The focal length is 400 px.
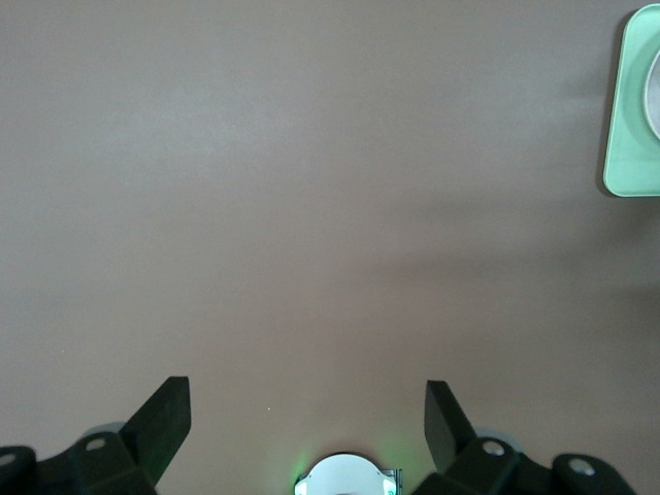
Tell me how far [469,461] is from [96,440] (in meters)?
0.099

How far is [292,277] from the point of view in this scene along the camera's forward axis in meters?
0.658

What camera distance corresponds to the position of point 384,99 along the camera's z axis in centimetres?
59.5

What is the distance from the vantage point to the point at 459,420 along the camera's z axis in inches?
4.75

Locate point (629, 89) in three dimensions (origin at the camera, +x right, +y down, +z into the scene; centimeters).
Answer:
(43.5, -23.9, 58.2)

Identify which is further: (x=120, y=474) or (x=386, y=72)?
(x=386, y=72)

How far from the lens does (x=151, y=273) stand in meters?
0.660

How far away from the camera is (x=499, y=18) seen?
1.862 ft

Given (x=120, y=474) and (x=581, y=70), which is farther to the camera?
(x=581, y=70)

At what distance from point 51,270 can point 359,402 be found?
571mm

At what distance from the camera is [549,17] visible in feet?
1.860

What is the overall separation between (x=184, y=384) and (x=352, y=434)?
64.9 cm

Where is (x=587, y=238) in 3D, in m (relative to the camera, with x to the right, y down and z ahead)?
(0.409, -0.021, 0.638)

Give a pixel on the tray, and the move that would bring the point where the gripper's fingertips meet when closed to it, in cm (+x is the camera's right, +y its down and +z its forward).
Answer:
(622,155), offset (45.1, -21.0, 43.9)

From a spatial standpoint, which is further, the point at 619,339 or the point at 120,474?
the point at 619,339

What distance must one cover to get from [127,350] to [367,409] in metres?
0.435

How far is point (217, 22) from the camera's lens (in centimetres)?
57.3

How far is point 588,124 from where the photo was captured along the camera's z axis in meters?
0.599
